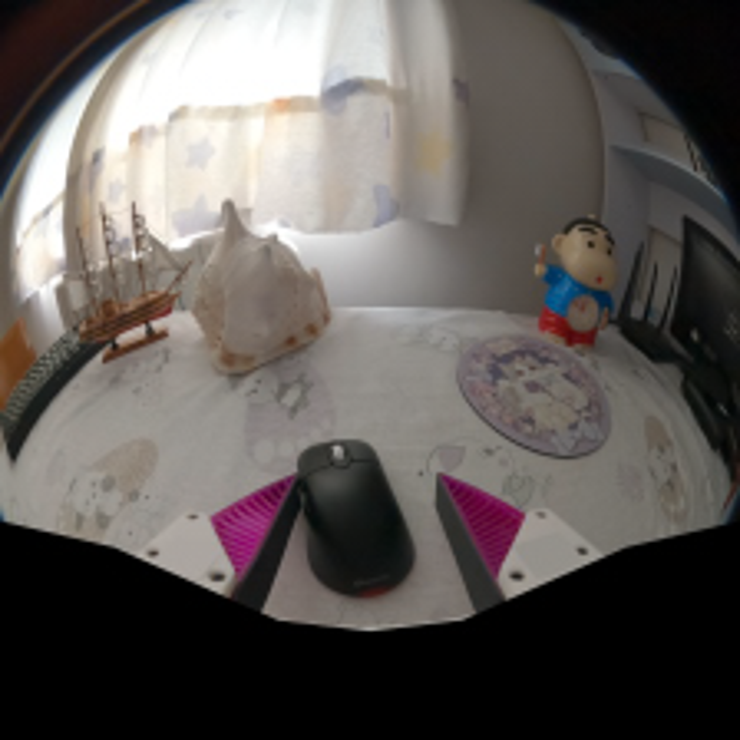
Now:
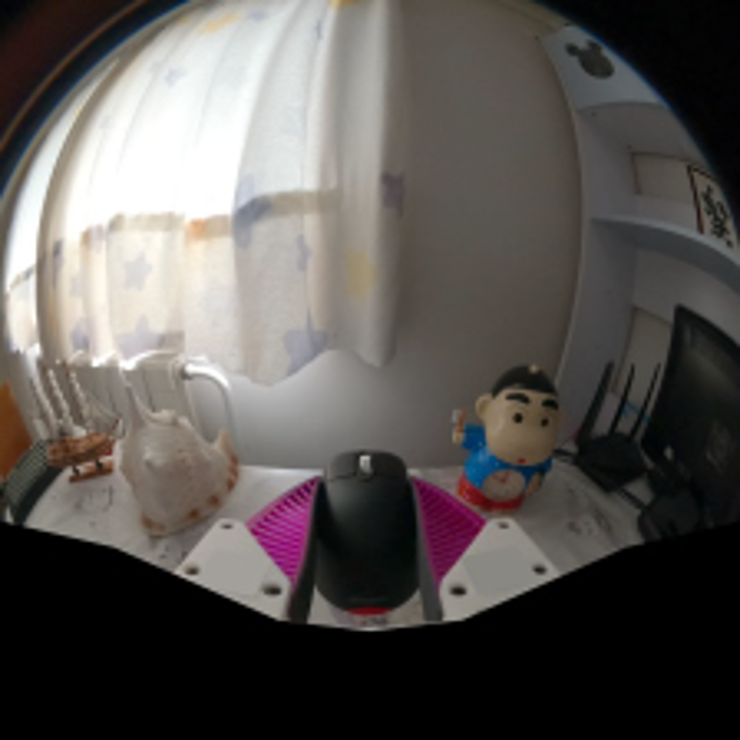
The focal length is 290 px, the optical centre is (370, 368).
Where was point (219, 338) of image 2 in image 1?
[299, 197]
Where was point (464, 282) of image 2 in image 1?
[516, 171]
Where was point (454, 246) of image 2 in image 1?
[506, 142]
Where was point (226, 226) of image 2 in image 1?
[310, 104]
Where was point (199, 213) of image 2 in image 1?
[282, 93]
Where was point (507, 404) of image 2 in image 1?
[580, 235]
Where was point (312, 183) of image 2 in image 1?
[389, 80]
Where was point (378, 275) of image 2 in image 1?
[454, 148]
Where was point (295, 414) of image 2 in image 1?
[360, 286]
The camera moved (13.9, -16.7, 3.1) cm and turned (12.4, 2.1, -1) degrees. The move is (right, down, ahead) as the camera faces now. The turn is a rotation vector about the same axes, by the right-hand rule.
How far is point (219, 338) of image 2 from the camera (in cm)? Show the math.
Same point in image 1: (299, 197)
Lens distortion: too large to triangulate
Depth ≈ 50.5 cm
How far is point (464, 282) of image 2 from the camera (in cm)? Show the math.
Same point in image 1: (516, 171)
Lens distortion: too large to triangulate
Depth ≈ 57.3 cm
